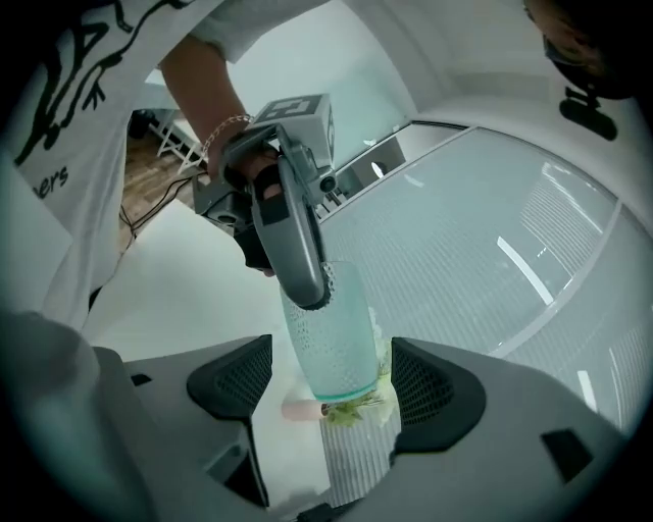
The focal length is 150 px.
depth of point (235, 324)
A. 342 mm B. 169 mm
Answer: A. 342 mm
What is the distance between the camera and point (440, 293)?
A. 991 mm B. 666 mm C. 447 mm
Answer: C. 447 mm
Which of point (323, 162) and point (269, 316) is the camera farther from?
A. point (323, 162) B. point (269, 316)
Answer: B. point (269, 316)
